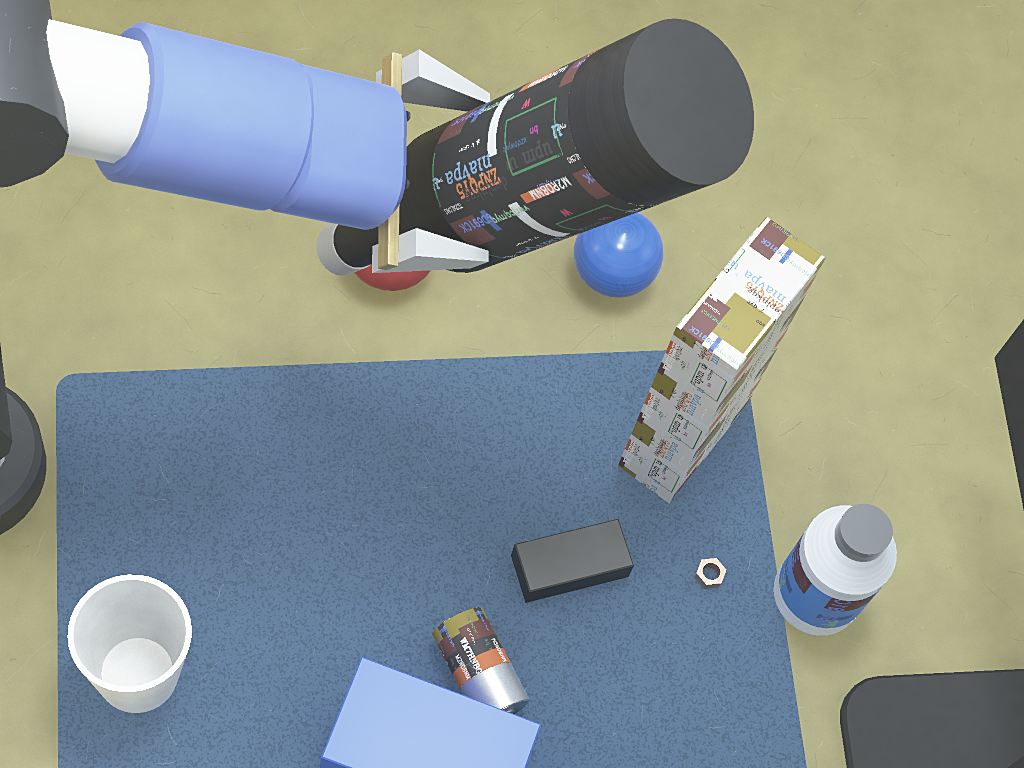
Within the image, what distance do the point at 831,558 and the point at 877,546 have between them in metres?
0.030

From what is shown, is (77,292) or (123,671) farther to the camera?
(77,292)

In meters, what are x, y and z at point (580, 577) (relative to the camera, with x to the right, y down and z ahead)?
(0.040, 0.114, 1.221)

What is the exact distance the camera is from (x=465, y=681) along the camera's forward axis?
1.183 m

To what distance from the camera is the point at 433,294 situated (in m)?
1.313

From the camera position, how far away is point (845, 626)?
48.90 inches

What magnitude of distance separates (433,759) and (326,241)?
0.945 feet

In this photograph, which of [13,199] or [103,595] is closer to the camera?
[103,595]

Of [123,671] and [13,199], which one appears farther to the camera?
[13,199]

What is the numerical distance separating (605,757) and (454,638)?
113mm

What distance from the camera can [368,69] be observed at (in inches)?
54.15

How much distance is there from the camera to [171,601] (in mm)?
1135

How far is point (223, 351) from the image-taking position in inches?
50.42

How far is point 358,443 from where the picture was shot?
4.145 feet

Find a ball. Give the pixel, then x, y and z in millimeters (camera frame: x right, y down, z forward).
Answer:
[620,256], at (67, -79, 1279)

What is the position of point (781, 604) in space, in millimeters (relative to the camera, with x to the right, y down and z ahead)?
(161, 132, 1242)

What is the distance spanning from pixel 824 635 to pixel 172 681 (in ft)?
1.277

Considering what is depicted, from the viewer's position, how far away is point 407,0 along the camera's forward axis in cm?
140.1
